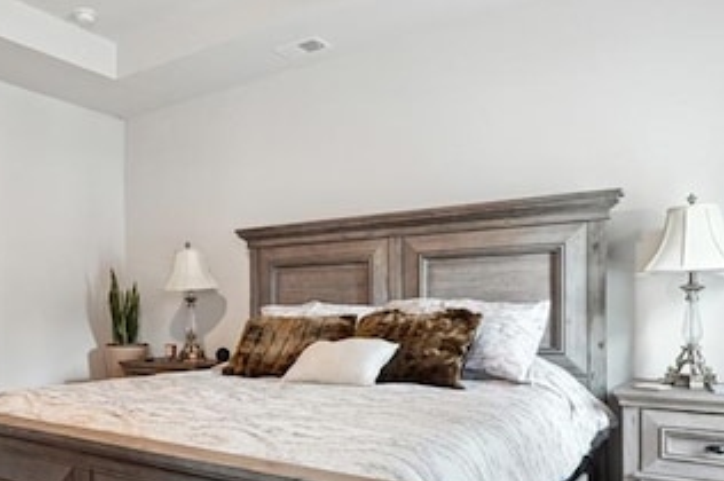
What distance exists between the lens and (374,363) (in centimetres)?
282

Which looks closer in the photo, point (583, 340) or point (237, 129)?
point (583, 340)

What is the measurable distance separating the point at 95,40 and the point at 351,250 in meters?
2.15

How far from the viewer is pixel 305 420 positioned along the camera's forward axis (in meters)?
2.04

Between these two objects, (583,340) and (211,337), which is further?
(211,337)

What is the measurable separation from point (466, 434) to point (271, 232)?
258cm

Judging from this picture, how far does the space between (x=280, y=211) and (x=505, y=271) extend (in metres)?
1.58

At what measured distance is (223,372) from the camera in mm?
3400

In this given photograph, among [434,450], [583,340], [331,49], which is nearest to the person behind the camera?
[434,450]

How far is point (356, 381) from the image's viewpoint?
276 centimetres

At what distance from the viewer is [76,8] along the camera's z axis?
397 centimetres

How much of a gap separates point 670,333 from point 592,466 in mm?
710

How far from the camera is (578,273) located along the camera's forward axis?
340cm

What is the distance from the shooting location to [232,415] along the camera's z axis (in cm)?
212

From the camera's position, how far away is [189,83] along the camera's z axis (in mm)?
4644

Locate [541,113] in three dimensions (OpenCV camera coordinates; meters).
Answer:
(0.86, -0.61, 3.79)

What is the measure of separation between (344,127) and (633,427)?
234cm

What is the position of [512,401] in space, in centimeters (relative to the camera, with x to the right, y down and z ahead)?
(51, 58, 249)

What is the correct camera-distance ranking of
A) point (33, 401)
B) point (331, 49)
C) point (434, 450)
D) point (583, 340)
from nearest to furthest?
1. point (434, 450)
2. point (33, 401)
3. point (583, 340)
4. point (331, 49)

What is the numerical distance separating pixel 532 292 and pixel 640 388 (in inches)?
26.6

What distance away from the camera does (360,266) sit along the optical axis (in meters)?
3.94

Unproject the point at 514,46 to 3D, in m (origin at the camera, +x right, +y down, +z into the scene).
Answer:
(0.73, -0.96, 3.89)
